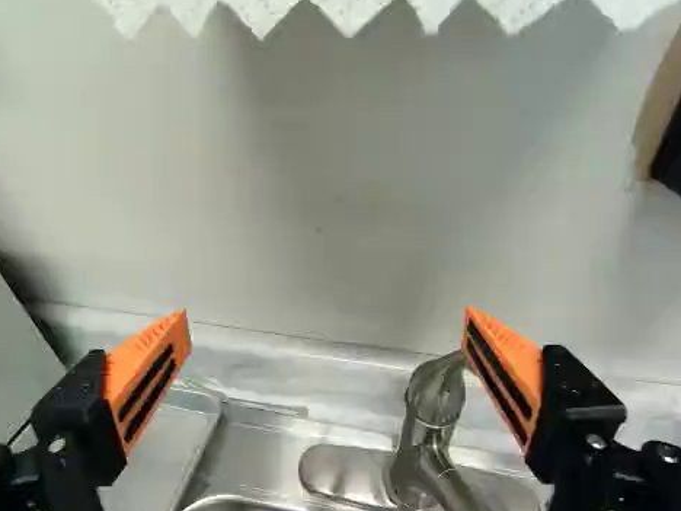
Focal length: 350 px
The distance between the lens and the point at (x=514, y=208) is 31.4 cm.
Relative to the camera, the point at (x=272, y=143) sits at a depth of 30.9 cm.
The camera depth at the point at (x=131, y=473) is 41.3 cm.
